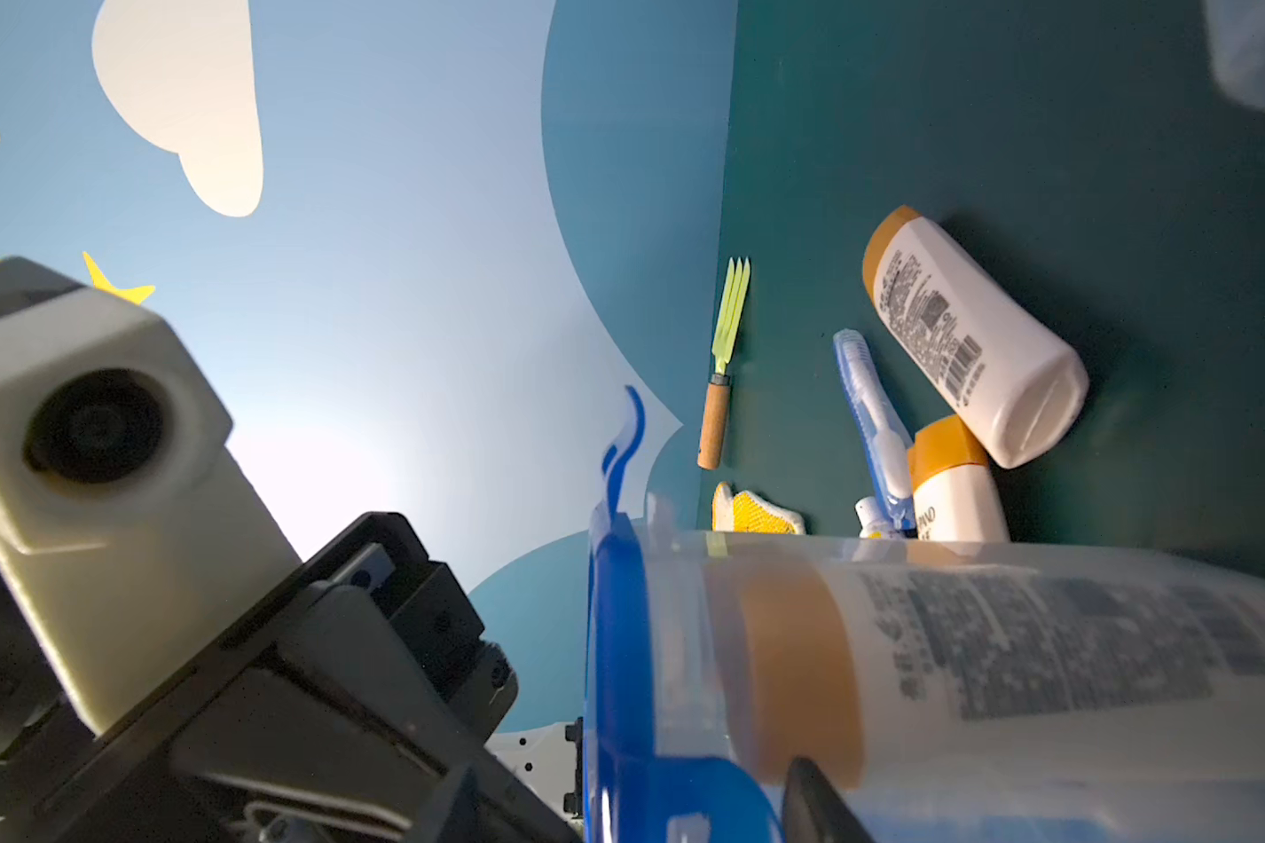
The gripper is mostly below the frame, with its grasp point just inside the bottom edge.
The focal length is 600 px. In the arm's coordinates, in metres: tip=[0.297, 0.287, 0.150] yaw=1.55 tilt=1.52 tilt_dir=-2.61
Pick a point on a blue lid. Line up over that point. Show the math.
Blue lid: at (684, 833)
Where the gripper would land: (729, 807)
Gap right in the image: about 0.003 m
Gap up in the image: about -0.004 m
Image right, in the arm's axes = (cos(yaw), sin(yaw)) = (cos(1.55), sin(1.55)) = (0.021, 1.000)
Image up, in the arm's axes = (-sin(yaw), cos(yaw)) = (-1.000, 0.021)
Move = gap right * image right + gap up * image up = 0.003 * (0.021, 1.000) + (-0.004) * (-1.000, 0.021) = (0.004, 0.003) m
New position = tip + move = (0.297, 0.287) + (0.004, 0.003) = (0.301, 0.290) m
Length of the move = sqrt(0.004^2 + 0.003^2) = 0.005 m
Lined up already (within 0.02 m)? 0.005 < 0.02, so yes
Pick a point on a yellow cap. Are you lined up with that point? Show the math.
Yellow cap: at (903, 216)
Where the gripper would land: (729, 807)
Gap right in the image: about -0.034 m (measured in the arm's xy plane; from this camera angle, the point appears right of the landing spot)
Gap up in the image: about 0.199 m
Image right, in the arm's axes = (cos(yaw), sin(yaw)) = (cos(1.55), sin(1.55)) = (0.021, 1.000)
Image up, in the arm's axes = (-sin(yaw), cos(yaw)) = (-1.000, 0.021)
Move = gap right * image right + gap up * image up = -0.034 * (0.021, 1.000) + 0.199 * (-1.000, 0.021) = (-0.200, -0.030) m
New position = tip + move = (0.297, 0.287) + (-0.200, -0.030) = (0.097, 0.257) m
Length of the move = sqrt((-0.200)^2 + (-0.030)^2) = 0.202 m
Lined up (within 0.02 m)? 0.202 >= 0.02, so no
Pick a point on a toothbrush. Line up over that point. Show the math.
Toothbrush: at (874, 412)
Where the gripper would land: (729, 807)
Gap right in the image: about -0.099 m (measured in the arm's xy plane; from this camera angle, the point appears right of the landing spot)
Gap up in the image: about 0.157 m
Image right, in the arm's axes = (cos(yaw), sin(yaw)) = (cos(1.55), sin(1.55)) = (0.021, 1.000)
Image up, in the arm's axes = (-sin(yaw), cos(yaw)) = (-1.000, 0.021)
Move = gap right * image right + gap up * image up = -0.099 * (0.021, 1.000) + 0.157 * (-1.000, 0.021) = (-0.159, -0.096) m
New position = tip + move = (0.297, 0.287) + (-0.159, -0.096) = (0.138, 0.191) m
Length of the move = sqrt((-0.159)^2 + (-0.096)^2) = 0.186 m
Lined up already (within 0.02 m)? 0.186 >= 0.02, so no
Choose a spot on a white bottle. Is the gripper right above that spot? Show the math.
White bottle: at (1009, 378)
Where the gripper would land: (729, 807)
Gap right in the image: about -0.016 m (measured in the arm's xy plane; from this camera angle, the point appears right of the landing spot)
Gap up in the image: about 0.106 m
Image right, in the arm's axes = (cos(yaw), sin(yaw)) = (cos(1.55), sin(1.55)) = (0.021, 1.000)
Image up, in the arm's axes = (-sin(yaw), cos(yaw)) = (-1.000, 0.021)
Move = gap right * image right + gap up * image up = -0.016 * (0.021, 1.000) + 0.106 * (-1.000, 0.021) = (-0.106, -0.014) m
New position = tip + move = (0.297, 0.287) + (-0.106, -0.014) = (0.191, 0.273) m
Length of the move = sqrt((-0.106)^2 + (-0.014)^2) = 0.107 m
Lined up (within 0.02 m)? 0.107 >= 0.02, so no
